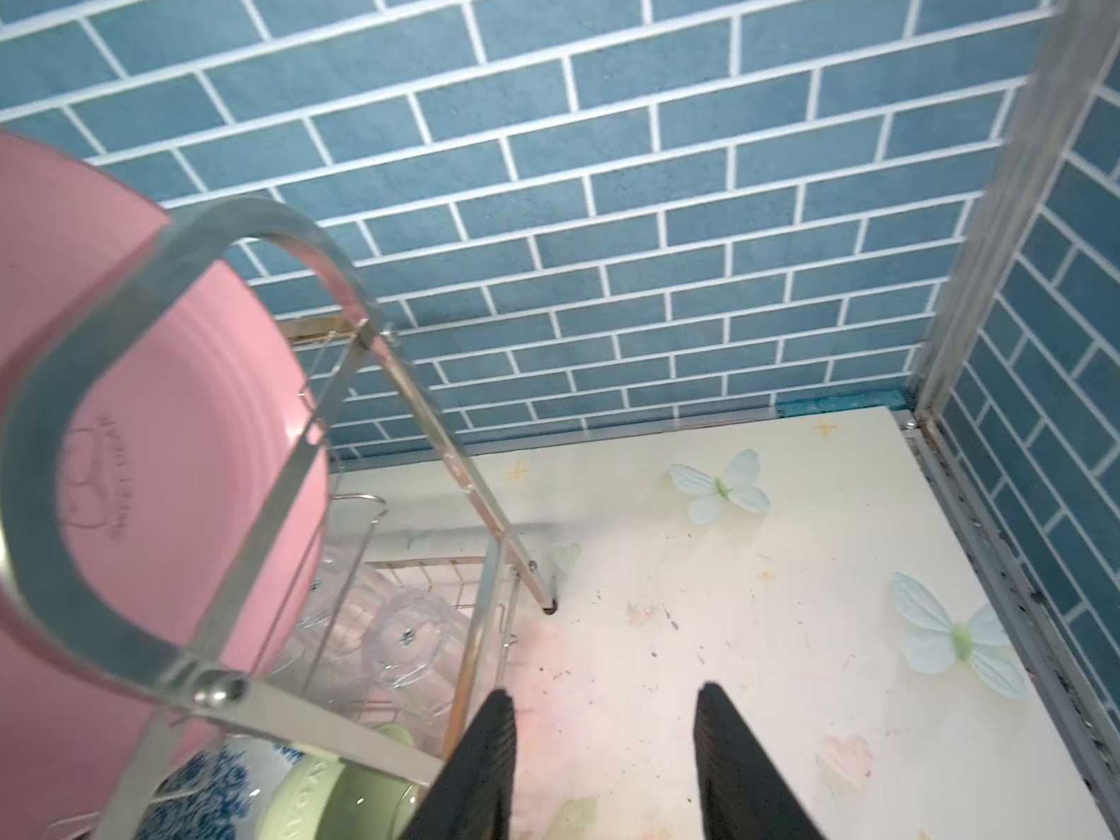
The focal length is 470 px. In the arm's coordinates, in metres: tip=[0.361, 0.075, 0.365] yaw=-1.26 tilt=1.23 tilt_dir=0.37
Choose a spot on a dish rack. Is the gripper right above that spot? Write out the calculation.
Dish rack: pixel (50, 607)
Where the gripper would land: below the image
Offset right in the image ~ -0.123 m
Offset up in the image ~ 0.023 m
Image right, in the arm's axes = (cos(yaw), sin(yaw)) = (cos(-1.26), sin(-1.26)) = (0.306, -0.952)
Image up, in the arm's axes = (-sin(yaw), cos(yaw)) = (0.952, 0.306)
Move = offset right * image right + offset up * image up = -0.123 * (0.306, -0.952) + 0.023 * (0.952, 0.306) = (-0.016, 0.124) m
Target = tip + move = (0.361, 0.075) + (-0.016, 0.124) = (0.345, 0.199) m
Distance to move = sqrt((-0.016)**2 + 0.124**2) = 0.125 m
Lined up (within 0.02 m)? 0.125 >= 0.02, so no
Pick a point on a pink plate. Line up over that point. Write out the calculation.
Pink plate: pixel (186, 426)
Where the gripper would land: below the image
Offset right in the image ~ -0.181 m
Offset up in the image ~ 0.119 m
Image right, in the arm's axes = (cos(yaw), sin(yaw)) = (cos(-1.26), sin(-1.26)) = (0.306, -0.952)
Image up, in the arm's axes = (-sin(yaw), cos(yaw)) = (0.952, 0.306)
Move = offset right * image right + offset up * image up = -0.181 * (0.306, -0.952) + 0.119 * (0.952, 0.306) = (0.058, 0.209) m
Target = tip + move = (0.361, 0.075) + (0.058, 0.209) = (0.419, 0.284) m
Distance to move = sqrt(0.058**2 + 0.209**2) = 0.217 m
Lined up to begin with (within 0.02 m)? 0.217 >= 0.02, so no
